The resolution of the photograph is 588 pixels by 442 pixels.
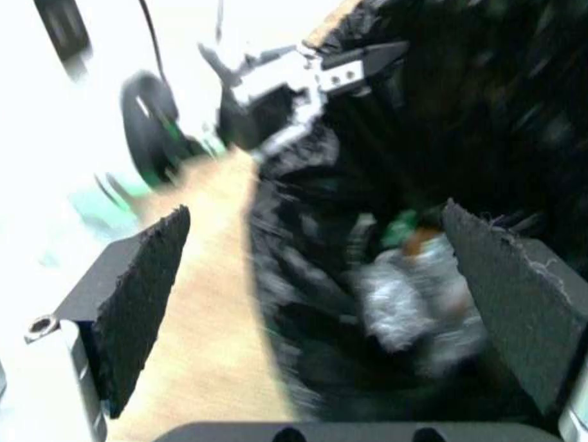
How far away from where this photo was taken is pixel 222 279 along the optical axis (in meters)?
0.697

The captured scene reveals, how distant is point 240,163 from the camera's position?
0.824m

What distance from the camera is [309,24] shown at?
91.1 cm

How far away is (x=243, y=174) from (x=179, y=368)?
0.370 meters

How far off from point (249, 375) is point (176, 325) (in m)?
0.190

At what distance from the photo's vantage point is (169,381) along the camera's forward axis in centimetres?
63.1

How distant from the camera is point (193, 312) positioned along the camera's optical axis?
0.683m

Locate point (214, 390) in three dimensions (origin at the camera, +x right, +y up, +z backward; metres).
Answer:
(-0.153, -0.243, -0.607)

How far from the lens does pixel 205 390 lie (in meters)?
0.609

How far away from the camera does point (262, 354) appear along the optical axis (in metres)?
0.612

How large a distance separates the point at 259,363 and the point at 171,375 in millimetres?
186

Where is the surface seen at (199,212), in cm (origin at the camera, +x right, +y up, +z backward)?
(-23.5, 1.7, -78.4)

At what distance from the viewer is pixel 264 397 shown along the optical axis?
58.1cm

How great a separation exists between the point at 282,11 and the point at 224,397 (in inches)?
28.41

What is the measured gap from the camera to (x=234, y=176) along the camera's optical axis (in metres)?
0.803

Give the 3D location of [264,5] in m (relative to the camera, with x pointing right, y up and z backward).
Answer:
(-0.078, 0.416, -0.805)

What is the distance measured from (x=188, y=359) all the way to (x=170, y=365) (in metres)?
0.039

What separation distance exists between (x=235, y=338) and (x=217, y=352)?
0.042 m
